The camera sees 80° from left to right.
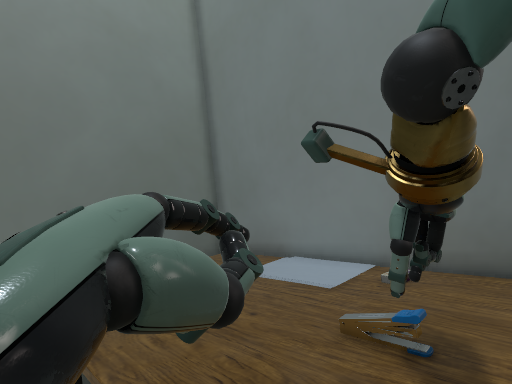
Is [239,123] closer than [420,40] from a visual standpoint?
No

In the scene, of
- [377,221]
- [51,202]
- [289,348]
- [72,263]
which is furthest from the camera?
[51,202]

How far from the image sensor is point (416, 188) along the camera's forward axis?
21.8 centimetres

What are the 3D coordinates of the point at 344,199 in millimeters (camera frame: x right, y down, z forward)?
(191, 16, 657)

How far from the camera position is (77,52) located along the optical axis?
28.97 inches

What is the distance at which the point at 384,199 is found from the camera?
1.951 ft

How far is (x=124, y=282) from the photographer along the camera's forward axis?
0.071 m

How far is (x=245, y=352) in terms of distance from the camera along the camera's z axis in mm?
336

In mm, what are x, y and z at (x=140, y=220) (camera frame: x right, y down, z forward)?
(-35, 9, 92)

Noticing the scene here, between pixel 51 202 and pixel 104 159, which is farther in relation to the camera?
pixel 104 159

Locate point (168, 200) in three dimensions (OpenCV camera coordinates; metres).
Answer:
(-0.036, 0.003, 0.125)

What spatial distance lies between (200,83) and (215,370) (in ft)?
2.839

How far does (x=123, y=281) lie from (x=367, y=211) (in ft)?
1.999

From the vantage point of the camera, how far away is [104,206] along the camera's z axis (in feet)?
0.292

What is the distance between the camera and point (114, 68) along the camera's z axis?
79.4 centimetres

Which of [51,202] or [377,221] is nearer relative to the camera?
[377,221]

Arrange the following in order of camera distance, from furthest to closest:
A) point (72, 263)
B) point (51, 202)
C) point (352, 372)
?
1. point (51, 202)
2. point (352, 372)
3. point (72, 263)

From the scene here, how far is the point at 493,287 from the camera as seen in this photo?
17.20 inches

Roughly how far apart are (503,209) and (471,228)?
2.07 inches

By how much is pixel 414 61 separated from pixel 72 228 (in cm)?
18.8

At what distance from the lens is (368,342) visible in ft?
1.074

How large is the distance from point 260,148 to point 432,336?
1.960ft
